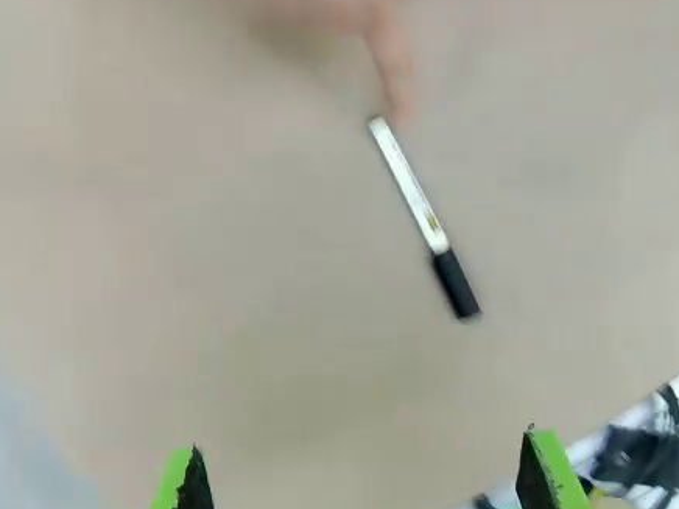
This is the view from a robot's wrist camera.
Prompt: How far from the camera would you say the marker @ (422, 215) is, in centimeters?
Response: 34.1 centimeters

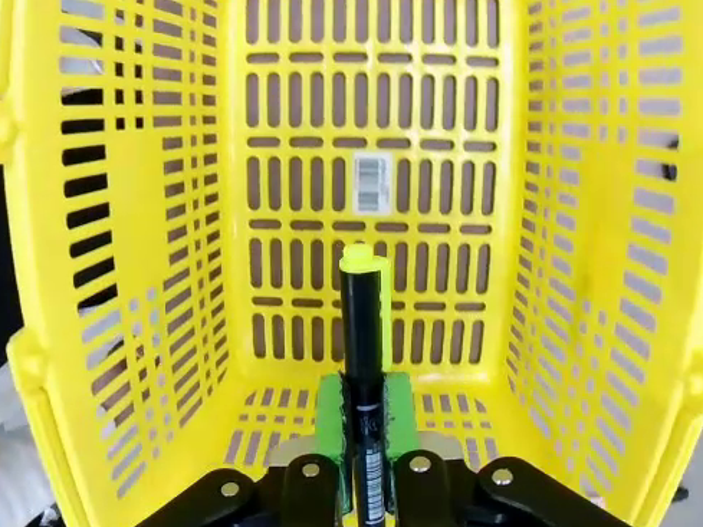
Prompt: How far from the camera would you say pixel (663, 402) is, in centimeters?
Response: 17.2 centimeters

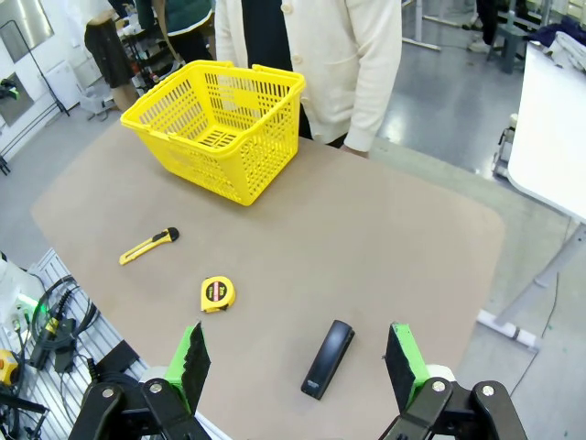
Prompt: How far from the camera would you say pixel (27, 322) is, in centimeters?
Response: 70.3 centimeters

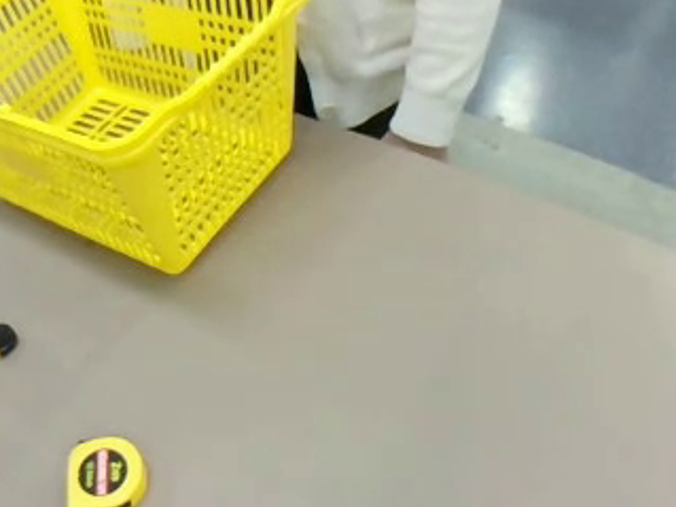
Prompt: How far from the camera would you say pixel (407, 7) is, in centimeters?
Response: 79.1 centimeters

